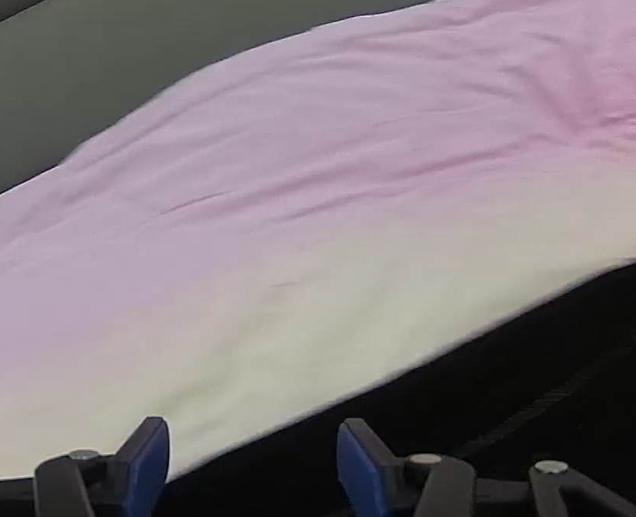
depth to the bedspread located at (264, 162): 488 mm
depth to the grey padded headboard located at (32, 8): 718 mm
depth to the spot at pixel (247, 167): 488 mm
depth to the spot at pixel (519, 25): 545 mm
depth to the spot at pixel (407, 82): 514 mm
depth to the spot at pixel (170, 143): 524 mm
